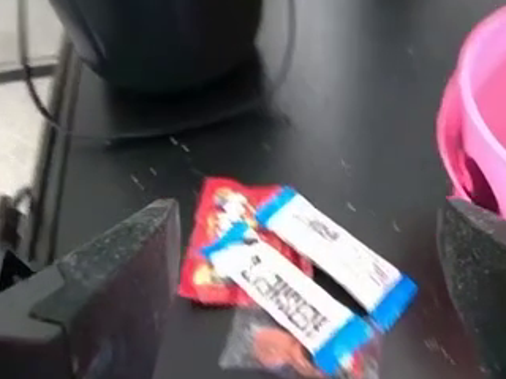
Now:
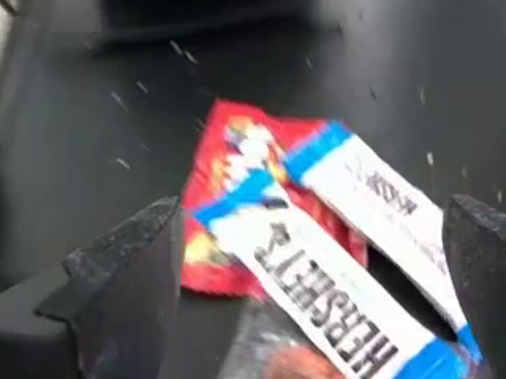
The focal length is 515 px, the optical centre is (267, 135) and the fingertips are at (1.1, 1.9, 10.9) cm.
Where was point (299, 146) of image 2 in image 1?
[264, 203]
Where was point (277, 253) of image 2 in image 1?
[254, 272]
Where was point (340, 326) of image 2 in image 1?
[295, 310]
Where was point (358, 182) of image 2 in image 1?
[303, 224]
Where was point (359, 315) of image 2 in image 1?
[307, 304]
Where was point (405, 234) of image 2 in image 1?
[334, 255]
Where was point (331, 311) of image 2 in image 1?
[289, 303]
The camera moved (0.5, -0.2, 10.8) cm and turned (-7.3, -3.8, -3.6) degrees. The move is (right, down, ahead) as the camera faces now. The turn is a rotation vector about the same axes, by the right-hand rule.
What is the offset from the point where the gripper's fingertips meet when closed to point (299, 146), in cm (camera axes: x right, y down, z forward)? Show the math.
Match in image 1: (264, 203)
Lens distortion: small
Without the rotation = (264, 203) rotated by (7.3, 3.8, 3.6) degrees = (296, 138)
Parallax in y = 138 - 146 = -8 px, too small to triangulate
Depth: about 20.6 cm
Right of the camera = (x - centre x) * depth / focal length = (299 - 267) * 20.6 / 515 = 1.3 cm
Down from the camera = (y - centre y) * depth / focal length = (146 - 135) * 20.6 / 515 = 0.4 cm
From the fingertips = (right, down, depth) - fingertips = (1.3, 0.4, 20.6) - (1.1, 1.9, 10.9) = (0.2, -1.5, 9.7) cm
Between the fingers? no
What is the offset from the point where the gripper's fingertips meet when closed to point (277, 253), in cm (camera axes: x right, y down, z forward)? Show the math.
Match in image 1: (254, 272)
Lens distortion: small
Without the rotation = (254, 272) rotated by (7.3, 3.8, 3.6) degrees = (282, 204)
Parallax in y = 204 - 253 = -49 px
Pixels from centre = 204 - 135 = 69 px
Depth = (focal length * move down - pixels from centre * move ahead) / parallax = (515 * (-0.2) - 69 * 10.8) / (-49) = (-103 - 745.2) / (-49) = -848.2 / (-49) = 17.3 cm
Right of the camera = (x - centre x) * depth / focal length = (277 - 267) * 17.3 / 515 = 0.3 cm
Down from the camera = (y - centre y) * depth / focal length = (253 - 135) * 17.3 / 515 = 4.0 cm
From the fingertips = (right, down, depth) - fingertips = (0.3, 4.0, 17.3) - (1.1, 1.9, 10.9) = (-0.8, 2.1, 6.4) cm
Between the fingers? no
